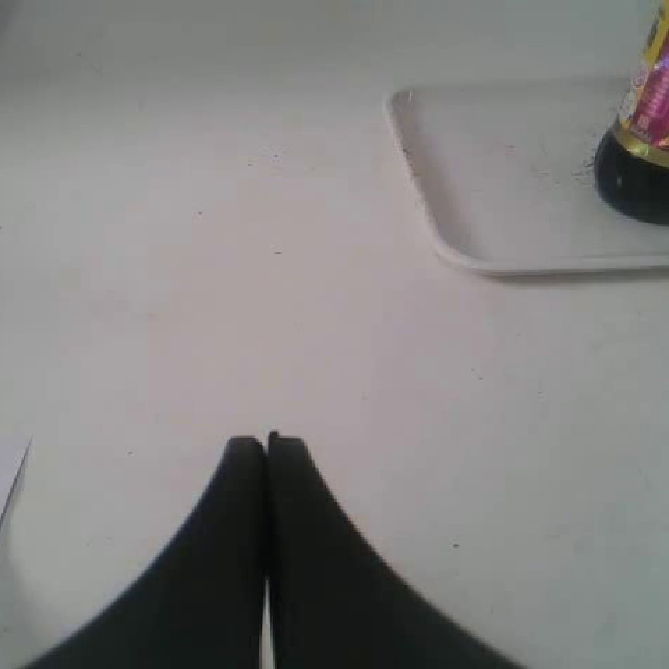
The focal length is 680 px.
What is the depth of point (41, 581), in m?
0.236
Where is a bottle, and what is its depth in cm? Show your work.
Position in the image: (651, 156)
Edges: (650, 34), (650, 220)
Size in pixels = 220 - 34 = 186 px
Physical size ≈ 9.5 cm
Depth = focal length * physical size / size in pixels = 680 * 9.5 / 186 = 34.7 cm
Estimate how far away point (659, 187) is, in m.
0.359
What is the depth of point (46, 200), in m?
0.407
